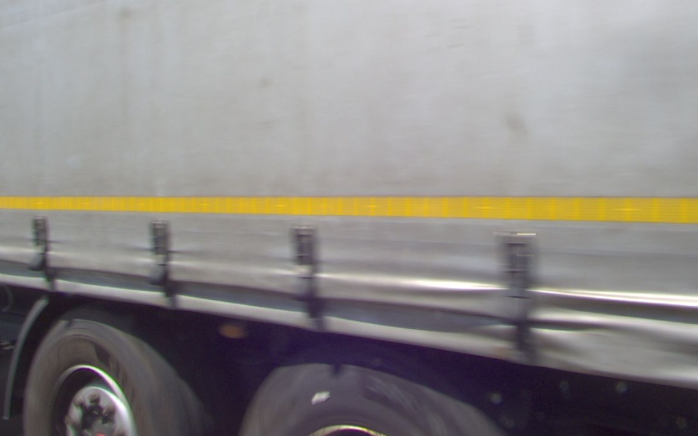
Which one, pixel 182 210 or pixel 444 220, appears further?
pixel 182 210

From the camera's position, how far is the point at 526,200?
141 cm

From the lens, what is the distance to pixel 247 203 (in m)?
1.88

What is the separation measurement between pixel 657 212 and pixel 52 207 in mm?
2187

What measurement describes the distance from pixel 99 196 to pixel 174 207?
36 centimetres

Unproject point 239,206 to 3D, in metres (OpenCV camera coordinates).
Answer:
(-0.32, -0.04, 1.89)

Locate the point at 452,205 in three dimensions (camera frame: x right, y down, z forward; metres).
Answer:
(0.25, -0.03, 1.51)

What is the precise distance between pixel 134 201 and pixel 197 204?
32cm

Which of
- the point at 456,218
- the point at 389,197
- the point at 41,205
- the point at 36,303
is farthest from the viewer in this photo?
the point at 36,303

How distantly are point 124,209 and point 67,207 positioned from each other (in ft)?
1.14

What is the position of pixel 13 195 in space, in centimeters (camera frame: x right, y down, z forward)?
(-141, -10, 275)

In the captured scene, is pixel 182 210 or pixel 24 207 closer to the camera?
pixel 182 210

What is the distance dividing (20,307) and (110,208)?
2041 millimetres

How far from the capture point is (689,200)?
1165 mm

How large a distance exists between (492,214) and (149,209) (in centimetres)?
124

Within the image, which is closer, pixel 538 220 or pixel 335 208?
pixel 538 220

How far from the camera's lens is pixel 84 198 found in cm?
234

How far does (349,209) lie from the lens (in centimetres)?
186

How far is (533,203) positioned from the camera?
1.43m

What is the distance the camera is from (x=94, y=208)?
7.67 feet

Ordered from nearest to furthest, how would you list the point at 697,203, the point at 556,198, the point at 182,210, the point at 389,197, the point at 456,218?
the point at 697,203 < the point at 556,198 < the point at 456,218 < the point at 389,197 < the point at 182,210

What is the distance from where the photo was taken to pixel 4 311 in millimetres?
3845

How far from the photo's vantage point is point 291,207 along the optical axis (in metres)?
1.84
